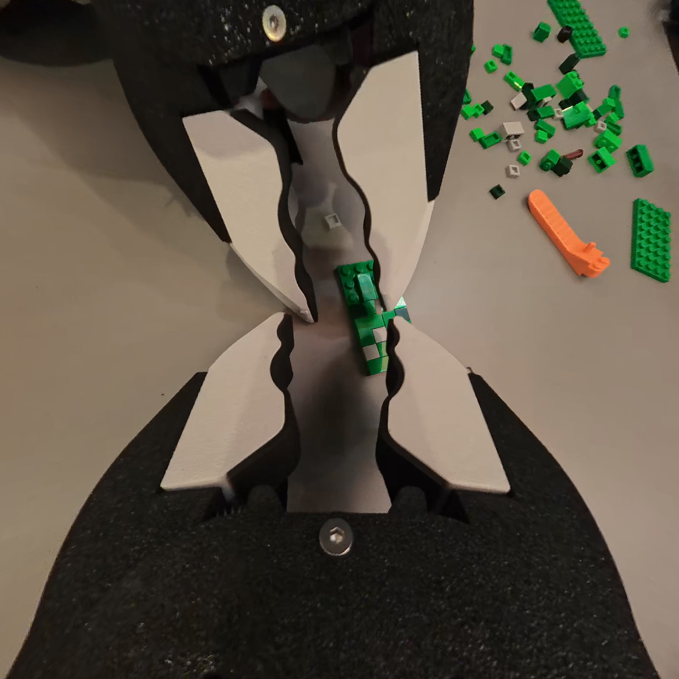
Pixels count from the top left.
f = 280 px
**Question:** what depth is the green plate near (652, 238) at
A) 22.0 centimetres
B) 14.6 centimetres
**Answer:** A)

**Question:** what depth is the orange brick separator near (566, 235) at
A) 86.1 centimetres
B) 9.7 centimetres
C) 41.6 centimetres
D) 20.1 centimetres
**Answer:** D)

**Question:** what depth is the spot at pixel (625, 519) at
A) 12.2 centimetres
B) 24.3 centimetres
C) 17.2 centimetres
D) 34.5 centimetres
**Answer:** C)

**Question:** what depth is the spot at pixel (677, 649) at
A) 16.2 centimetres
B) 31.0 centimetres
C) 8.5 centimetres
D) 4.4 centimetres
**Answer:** A)

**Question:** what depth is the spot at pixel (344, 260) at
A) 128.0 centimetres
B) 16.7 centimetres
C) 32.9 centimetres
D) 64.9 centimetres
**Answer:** B)

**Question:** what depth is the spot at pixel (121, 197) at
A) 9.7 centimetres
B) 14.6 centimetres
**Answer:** B)

